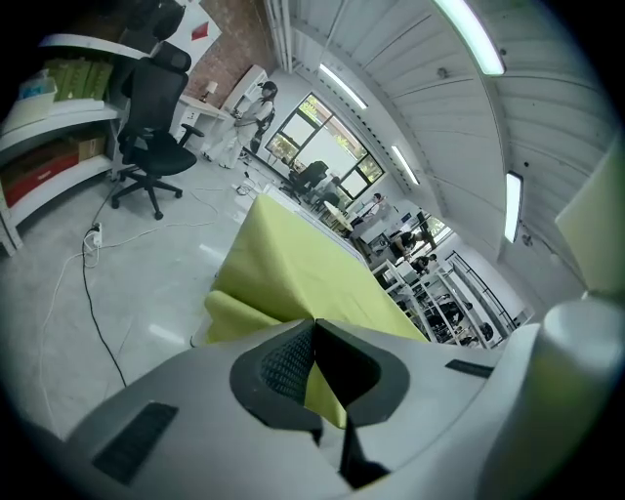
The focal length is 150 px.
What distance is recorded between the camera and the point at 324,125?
4256 mm

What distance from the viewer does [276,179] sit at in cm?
430.3

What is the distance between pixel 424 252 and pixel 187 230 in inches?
365.35

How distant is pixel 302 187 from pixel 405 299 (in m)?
3.979

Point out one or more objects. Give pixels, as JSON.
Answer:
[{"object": "cloth", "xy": [292, 279]}]

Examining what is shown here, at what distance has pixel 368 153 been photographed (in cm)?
496.4

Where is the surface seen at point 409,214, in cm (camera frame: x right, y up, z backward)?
(462.6, 169.5, -640.9)

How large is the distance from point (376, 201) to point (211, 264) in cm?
511.9

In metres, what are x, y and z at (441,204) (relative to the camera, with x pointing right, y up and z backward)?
(3.920, 1.374, -3.648)

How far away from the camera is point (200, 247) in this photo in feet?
3.813

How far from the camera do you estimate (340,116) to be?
13.226 feet

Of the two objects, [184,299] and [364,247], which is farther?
[364,247]

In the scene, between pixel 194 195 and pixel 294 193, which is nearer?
pixel 194 195

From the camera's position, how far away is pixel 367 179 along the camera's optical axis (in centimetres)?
559.4

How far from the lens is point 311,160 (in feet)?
16.254

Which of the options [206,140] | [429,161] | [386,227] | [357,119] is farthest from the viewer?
[386,227]

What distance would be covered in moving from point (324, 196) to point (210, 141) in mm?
3123

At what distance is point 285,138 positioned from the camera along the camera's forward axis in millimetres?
4395
